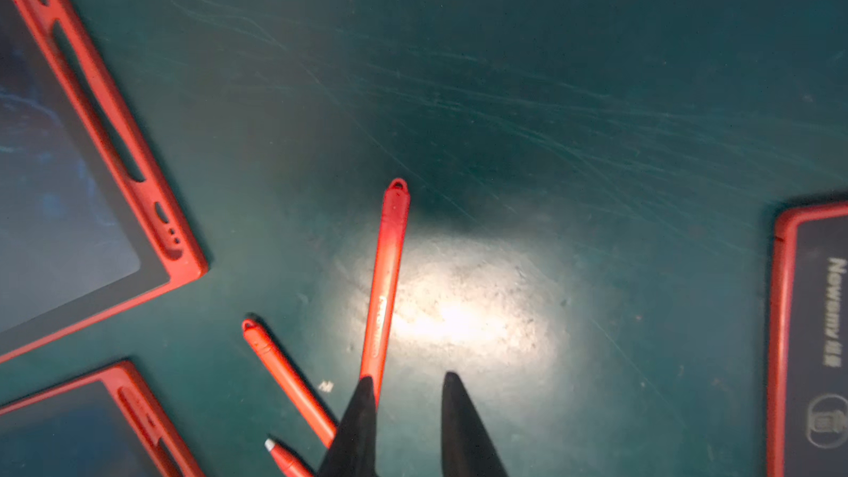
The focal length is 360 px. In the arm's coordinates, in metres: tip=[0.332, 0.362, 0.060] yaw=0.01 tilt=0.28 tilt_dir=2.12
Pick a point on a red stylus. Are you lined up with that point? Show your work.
Red stylus: pixel (395, 200)
Spot straight below the gripper: (421, 311)
Gap right in the image ≈ -0.010 m
Gap up in the image ≈ 0.041 m
Image right, in the arm's axes = (cos(yaw), sin(yaw)) = (cos(0.01), sin(0.01)) = (1.000, 0.010)
Image up, in the arm's axes = (-sin(yaw), cos(yaw)) = (-0.010, 1.000)
Move = gap right × image right + gap up × image up = -0.010 × (1.000, 0.010) + 0.041 × (-0.010, 1.000) = (-0.010, 0.041) m
Target = tip + move = (0.332, 0.362) + (-0.010, 0.041) = (0.322, 0.403) m
Distance to move = √((-0.010)² + 0.041²) = 0.042 m
Lined up (within 0.02 m)? 0.042 ≥ 0.02, so no
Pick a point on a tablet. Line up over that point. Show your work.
Tablet: pixel (40, 235)
Spot straight below the gripper: (421, 311)
Gap right in the image ≈ -0.161 m
Gap up in the image ≈ 0.022 m
Image right, in the arm's axes = (cos(yaw), sin(yaw)) = (cos(0.01), sin(0.01)) = (1.000, 0.010)
Image up, in the arm's axes = (-sin(yaw), cos(yaw)) = (-0.010, 1.000)
Move = gap right × image right + gap up × image up = -0.161 × (1.000, 0.010) + 0.022 × (-0.010, 1.000) = (-0.161, 0.020) m
Target = tip + move = (0.332, 0.362) + (-0.161, 0.020) = (0.171, 0.382) m
Distance to move = √((-0.161)² + 0.020²) = 0.162 m
Lined up to begin with (within 0.02 m)? 0.162 ≥ 0.02, so no
